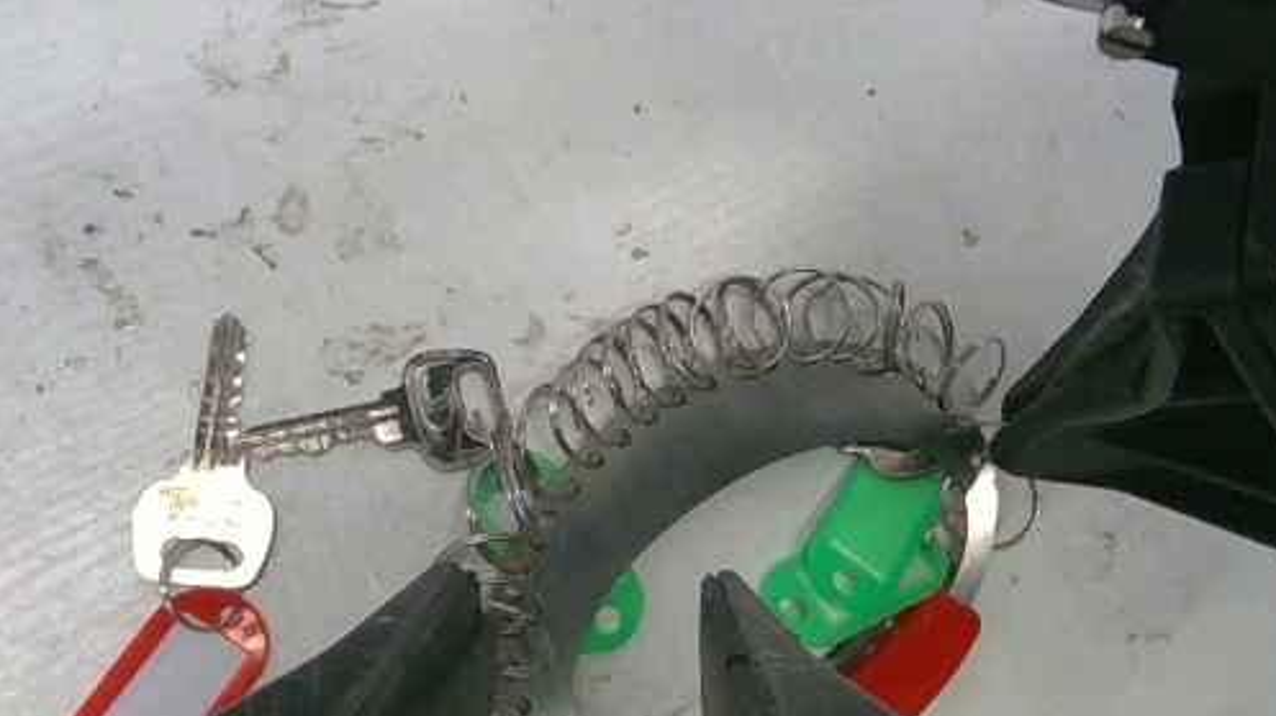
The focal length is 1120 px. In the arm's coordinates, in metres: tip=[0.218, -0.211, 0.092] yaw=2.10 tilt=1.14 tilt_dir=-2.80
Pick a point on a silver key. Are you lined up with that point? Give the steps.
Silver key: pixel (204, 514)
Where the gripper would land if it went straight down: (450, 628)
Error right in the picture ≈ -0.049 m
Error up in the picture ≈ 0.019 m
Picture right, in the arm's axes = (cos(yaw), sin(yaw)) = (cos(2.10), sin(2.10)) = (-0.505, 0.863)
Picture up, in the arm's axes = (-sin(yaw), cos(yaw)) = (-0.863, -0.505)
Move = error right * picture right + error up * picture up = -0.049 * (-0.505, 0.863) + 0.019 * (-0.863, -0.505) = (0.008, -0.052) m
Target = tip + move = (0.218, -0.211) + (0.008, -0.052) = (0.226, -0.263) m
Distance to move = sqrt(0.008^2 + (-0.052)^2) = 0.053 m
Lined up (within 0.02 m)? 0.053 >= 0.02, so no
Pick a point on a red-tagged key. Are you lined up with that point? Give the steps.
Red-tagged key: pixel (181, 673)
Where the gripper would land if it went straight down: (450, 628)
Error right in the picture ≈ -0.050 m
Error up in the picture ≈ -0.010 m
Picture right, in the arm's axes = (cos(yaw), sin(yaw)) = (cos(2.10), sin(2.10)) = (-0.505, 0.863)
Picture up, in the arm's axes = (-sin(yaw), cos(yaw)) = (-0.863, -0.505)
Move = error right * picture right + error up * picture up = -0.050 * (-0.505, 0.863) + (-0.010) * (-0.863, -0.505) = (0.034, -0.038) m
Target = tip + move = (0.218, -0.211) + (0.034, -0.038) = (0.252, -0.249) m
Distance to move = sqrt(0.034^2 + (-0.038)^2) = 0.051 m
Lined up (within 0.02 m)? 0.051 >= 0.02, so no
